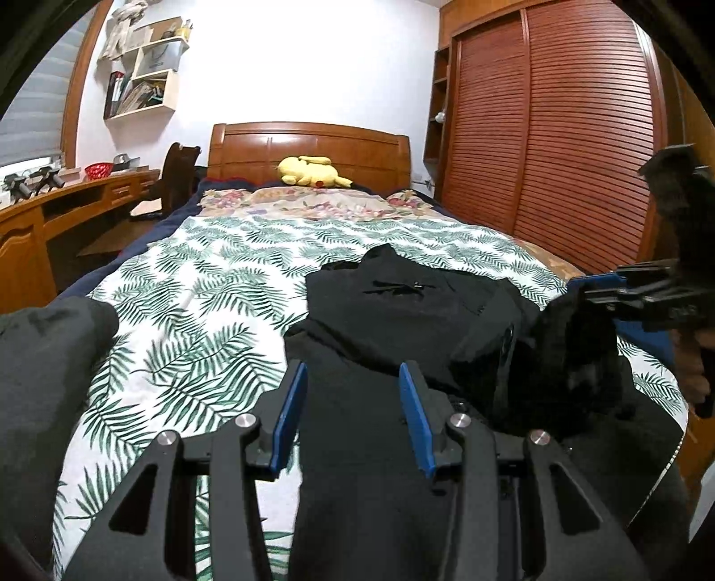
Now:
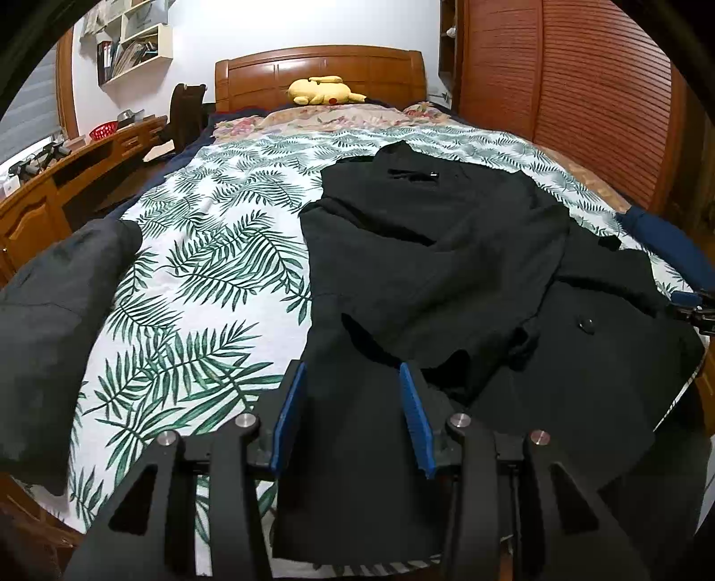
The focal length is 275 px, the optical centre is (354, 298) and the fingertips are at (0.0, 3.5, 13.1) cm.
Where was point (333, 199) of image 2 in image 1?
[317, 323]
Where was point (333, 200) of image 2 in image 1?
[317, 324]
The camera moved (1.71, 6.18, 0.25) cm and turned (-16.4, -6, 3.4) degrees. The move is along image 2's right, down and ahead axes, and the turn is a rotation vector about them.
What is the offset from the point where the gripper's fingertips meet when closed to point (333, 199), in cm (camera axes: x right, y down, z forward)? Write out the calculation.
In image 1: (317, 323)
Lens distortion: too large to triangulate
Estimated depth: about 34.0 cm
Right of the camera: about -2.8 cm
Down from the camera: about -12.7 cm
From the fingertips = (right, down, depth) - fingertips = (-2.8, -12.7, 34.0) - (0.0, 3.5, 13.1) = (-2.8, -16.2, 20.9) cm
If I closed now, would that point be between the fingertips? no
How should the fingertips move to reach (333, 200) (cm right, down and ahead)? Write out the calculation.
In image 1: (317, 324)
Lens distortion: too large to triangulate
Estimated depth: about 33.8 cm
Right of the camera: about -2.8 cm
Down from the camera: about -12.5 cm
From the fingertips = (right, down, depth) - fingertips = (-2.8, -12.5, 33.8) - (0.0, 3.5, 13.1) = (-2.8, -16.0, 20.7) cm
If I closed now, would that point be between the fingertips? no
